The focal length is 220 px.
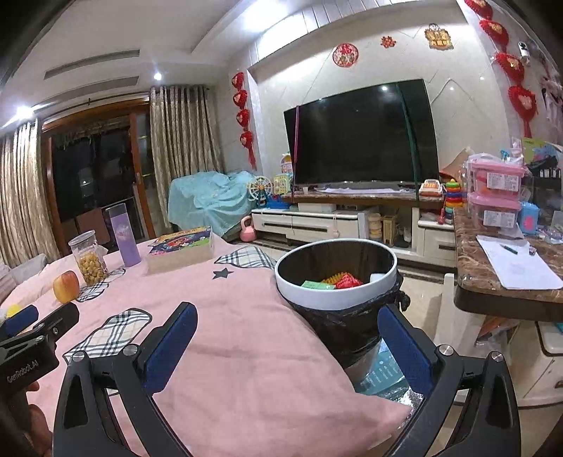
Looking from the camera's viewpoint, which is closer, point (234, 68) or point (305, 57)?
point (305, 57)

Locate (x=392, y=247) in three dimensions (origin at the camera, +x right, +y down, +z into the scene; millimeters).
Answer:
(672, 37, 1253)

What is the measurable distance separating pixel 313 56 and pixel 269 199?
148.4cm

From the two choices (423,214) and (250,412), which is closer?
(250,412)

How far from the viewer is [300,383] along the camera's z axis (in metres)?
0.169

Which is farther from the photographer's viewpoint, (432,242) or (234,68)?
(234,68)

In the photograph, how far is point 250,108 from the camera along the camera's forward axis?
2.015 m

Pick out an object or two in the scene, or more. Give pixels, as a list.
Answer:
- marble counter [482, 270]

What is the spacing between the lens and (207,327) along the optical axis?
0.866ft

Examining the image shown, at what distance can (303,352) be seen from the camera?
20.6 centimetres

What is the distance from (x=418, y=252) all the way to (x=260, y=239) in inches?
58.63

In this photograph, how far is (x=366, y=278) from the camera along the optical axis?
0.406m

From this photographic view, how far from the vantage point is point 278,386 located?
0.553 ft

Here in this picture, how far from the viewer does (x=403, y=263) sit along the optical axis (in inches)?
47.32

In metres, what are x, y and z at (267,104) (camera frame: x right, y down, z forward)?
(-0.201, -1.475, 1.982)

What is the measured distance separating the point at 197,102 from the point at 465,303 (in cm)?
331.4

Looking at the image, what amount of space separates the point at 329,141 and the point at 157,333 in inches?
64.64

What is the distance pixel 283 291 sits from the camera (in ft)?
1.015
